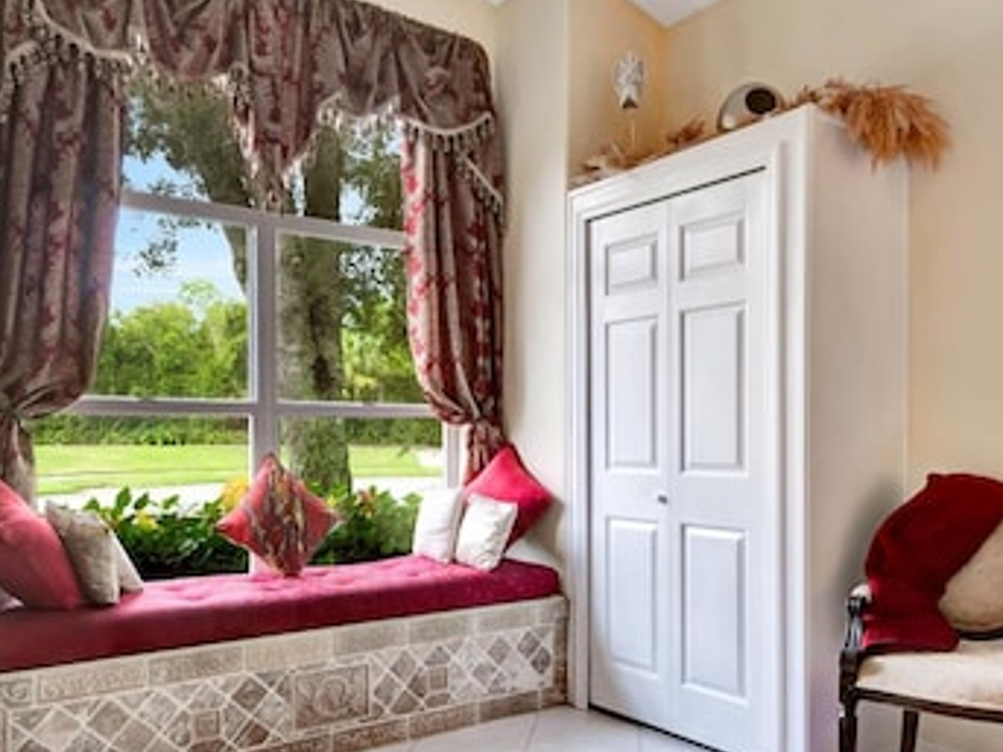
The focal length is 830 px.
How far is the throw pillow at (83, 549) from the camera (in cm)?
276.8
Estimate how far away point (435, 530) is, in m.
3.78
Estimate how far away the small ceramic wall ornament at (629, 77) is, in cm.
352.5
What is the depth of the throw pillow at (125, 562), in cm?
296.7
